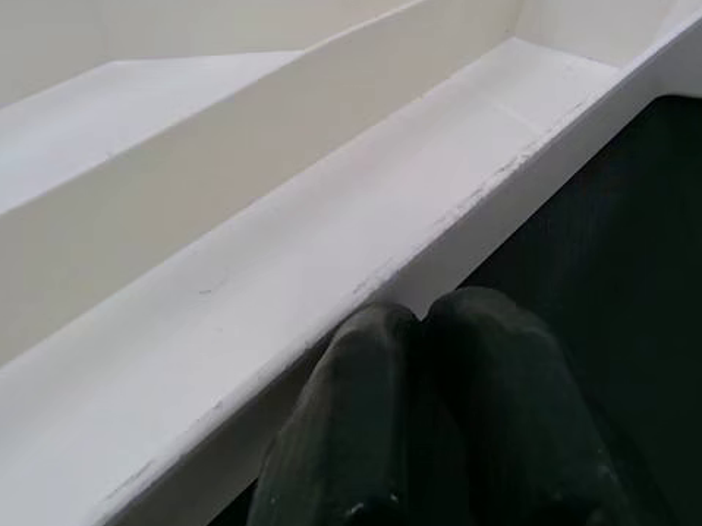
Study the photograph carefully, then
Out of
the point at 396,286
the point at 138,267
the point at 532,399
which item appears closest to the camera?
the point at 532,399

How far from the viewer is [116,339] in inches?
4.99

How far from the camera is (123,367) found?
0.402ft

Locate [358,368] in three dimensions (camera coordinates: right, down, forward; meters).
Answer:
(0.001, 0.012, 0.069)

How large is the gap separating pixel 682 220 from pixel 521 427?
0.141m

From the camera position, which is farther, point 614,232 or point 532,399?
point 614,232

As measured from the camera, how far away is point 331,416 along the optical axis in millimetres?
63

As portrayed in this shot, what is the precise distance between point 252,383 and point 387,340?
20 millimetres

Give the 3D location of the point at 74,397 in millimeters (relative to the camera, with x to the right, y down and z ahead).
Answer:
(-54, 26, 118)

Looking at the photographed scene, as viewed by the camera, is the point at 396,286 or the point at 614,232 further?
the point at 614,232

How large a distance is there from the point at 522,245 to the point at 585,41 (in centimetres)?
10.8

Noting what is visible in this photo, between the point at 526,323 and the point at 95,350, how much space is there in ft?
0.296

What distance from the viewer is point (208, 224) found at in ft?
0.480

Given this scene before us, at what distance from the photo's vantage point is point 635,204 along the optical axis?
17.5 centimetres

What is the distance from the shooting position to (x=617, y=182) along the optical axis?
18.2 cm

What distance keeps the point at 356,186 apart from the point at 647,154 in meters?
0.104

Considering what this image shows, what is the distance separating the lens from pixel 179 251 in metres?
0.142

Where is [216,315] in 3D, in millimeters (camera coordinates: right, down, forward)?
(-30, 12, 132)

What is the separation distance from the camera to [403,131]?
18.5cm

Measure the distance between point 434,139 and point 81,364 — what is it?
0.117 m

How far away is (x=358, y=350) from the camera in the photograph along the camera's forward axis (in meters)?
0.072

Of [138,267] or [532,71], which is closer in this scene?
[138,267]

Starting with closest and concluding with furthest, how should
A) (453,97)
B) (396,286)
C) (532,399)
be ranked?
1. (532,399)
2. (396,286)
3. (453,97)
